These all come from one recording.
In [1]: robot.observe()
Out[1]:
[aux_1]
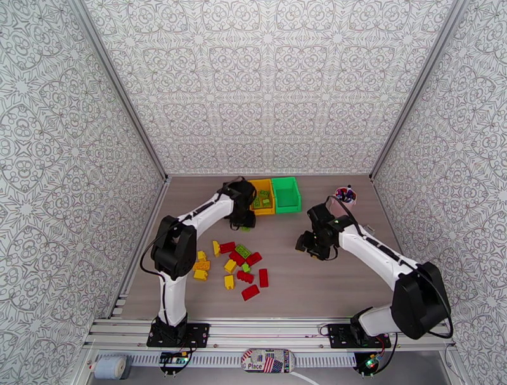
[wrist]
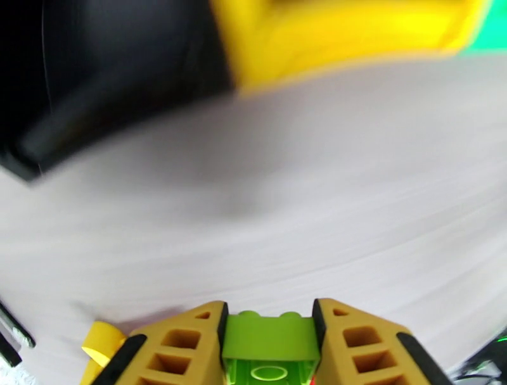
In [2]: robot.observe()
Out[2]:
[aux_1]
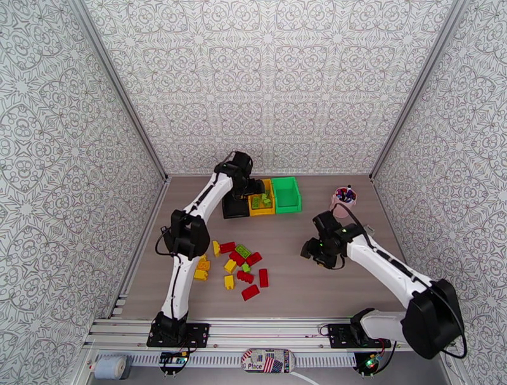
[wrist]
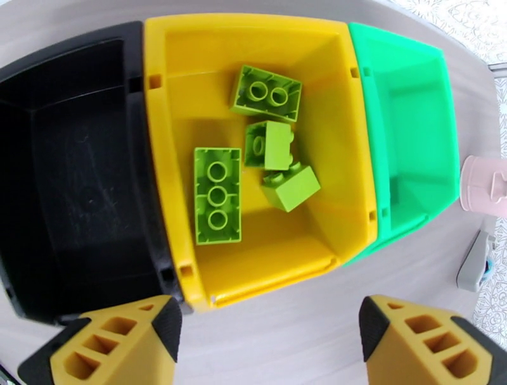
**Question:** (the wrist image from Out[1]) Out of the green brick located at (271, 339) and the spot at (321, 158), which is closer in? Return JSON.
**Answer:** {"value": "green brick located at (271, 339)"}

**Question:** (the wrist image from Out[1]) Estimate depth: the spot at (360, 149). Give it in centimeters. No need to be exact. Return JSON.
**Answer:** {"value_cm": 14}

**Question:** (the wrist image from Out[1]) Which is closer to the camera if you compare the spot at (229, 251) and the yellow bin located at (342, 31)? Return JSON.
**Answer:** {"value": "yellow bin located at (342, 31)"}

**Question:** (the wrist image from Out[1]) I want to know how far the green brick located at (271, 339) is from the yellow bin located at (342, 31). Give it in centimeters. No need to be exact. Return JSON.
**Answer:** {"value_cm": 11}

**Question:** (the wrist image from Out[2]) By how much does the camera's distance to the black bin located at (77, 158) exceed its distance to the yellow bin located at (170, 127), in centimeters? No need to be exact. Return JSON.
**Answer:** {"value_cm": 5}

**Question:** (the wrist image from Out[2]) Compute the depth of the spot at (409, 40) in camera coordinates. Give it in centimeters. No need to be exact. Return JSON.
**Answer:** {"value_cm": 15}

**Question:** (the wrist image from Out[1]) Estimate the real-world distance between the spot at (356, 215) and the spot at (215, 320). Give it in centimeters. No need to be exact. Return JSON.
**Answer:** {"value_cm": 10}

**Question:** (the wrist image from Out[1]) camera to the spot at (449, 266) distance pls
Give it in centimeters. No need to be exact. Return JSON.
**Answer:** {"value_cm": 17}

